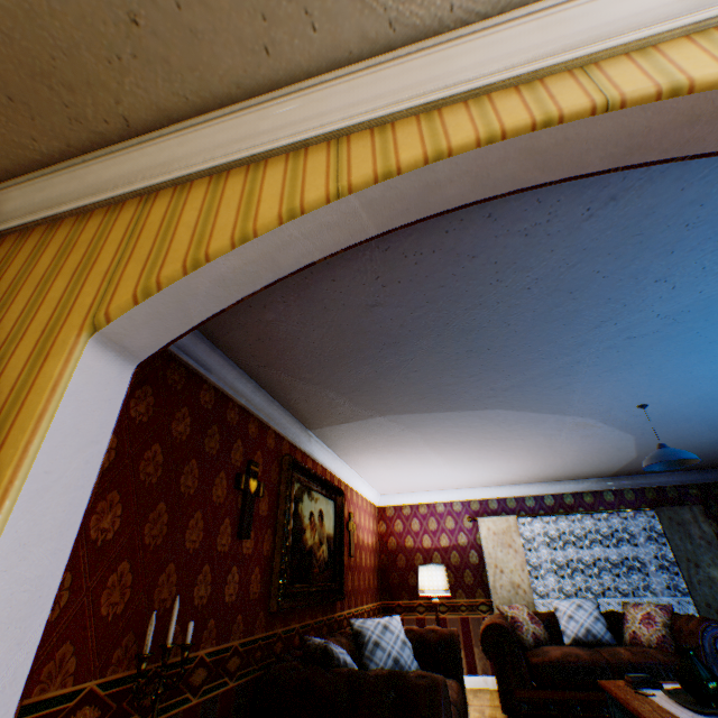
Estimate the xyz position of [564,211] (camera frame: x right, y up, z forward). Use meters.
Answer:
(1.05, 0.76, 1.84)

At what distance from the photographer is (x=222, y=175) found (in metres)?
1.39

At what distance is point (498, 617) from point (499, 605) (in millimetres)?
499

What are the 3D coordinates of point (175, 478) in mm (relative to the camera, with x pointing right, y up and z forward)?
(-1205, -785, 2359)

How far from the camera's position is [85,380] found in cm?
111

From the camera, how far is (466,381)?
3.43 metres

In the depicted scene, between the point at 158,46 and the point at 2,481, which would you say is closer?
the point at 2,481

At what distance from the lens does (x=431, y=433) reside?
4645 millimetres

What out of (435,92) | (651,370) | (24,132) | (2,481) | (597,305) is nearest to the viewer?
(2,481)

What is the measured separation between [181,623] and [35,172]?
2.57 m

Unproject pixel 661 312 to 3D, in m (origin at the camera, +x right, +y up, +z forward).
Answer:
(2.17, 0.33, 2.58)

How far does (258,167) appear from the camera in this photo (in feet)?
4.43

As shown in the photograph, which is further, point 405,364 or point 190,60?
point 405,364

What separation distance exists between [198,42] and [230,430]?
2.53 meters

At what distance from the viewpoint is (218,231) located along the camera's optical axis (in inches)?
47.4

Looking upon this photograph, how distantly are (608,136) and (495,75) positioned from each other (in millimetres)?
406

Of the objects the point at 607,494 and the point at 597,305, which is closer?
the point at 597,305

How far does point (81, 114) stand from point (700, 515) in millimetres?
9462

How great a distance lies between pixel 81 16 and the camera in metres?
1.17

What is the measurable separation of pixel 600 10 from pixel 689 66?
1.13 ft

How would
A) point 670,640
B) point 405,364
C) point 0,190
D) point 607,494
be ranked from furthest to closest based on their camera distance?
point 607,494 → point 670,640 → point 405,364 → point 0,190

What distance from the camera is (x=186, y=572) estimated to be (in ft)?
7.64

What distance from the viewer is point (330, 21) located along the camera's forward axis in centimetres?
119
